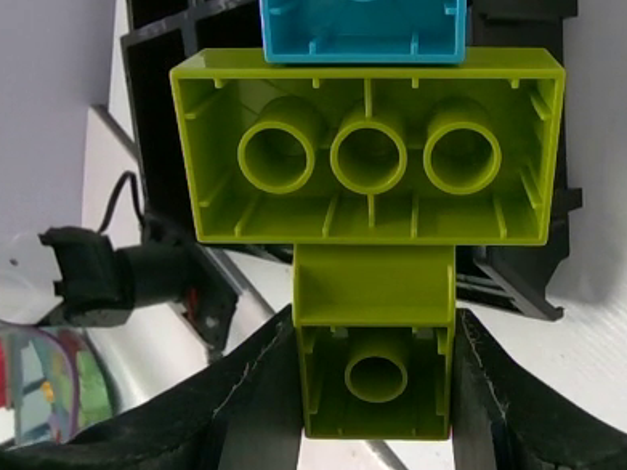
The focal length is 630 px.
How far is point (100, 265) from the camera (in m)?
0.558
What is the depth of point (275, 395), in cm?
10.7
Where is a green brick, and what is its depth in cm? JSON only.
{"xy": [424, 156], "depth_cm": 11.5}
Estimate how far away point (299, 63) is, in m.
0.115
